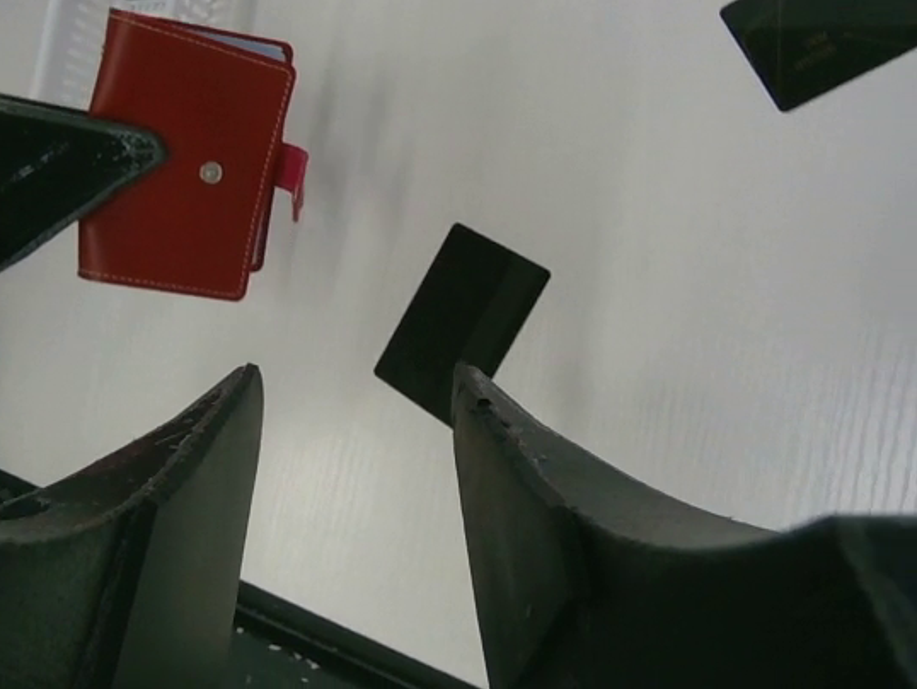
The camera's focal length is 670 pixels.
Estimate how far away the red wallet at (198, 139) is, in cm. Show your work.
True size ≈ 10.6 cm
Edge pixels: (177, 292), (214, 30)
Size in pixels = sqrt((214 - 177)^2 + (292 - 30)^2) = 265 px
Distance from the camera = focal length * true size / size in pixels = 670 * 10.6 / 265 = 26.8 cm
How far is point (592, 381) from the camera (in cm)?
28.4
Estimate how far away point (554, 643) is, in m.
0.071
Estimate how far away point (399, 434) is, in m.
0.321
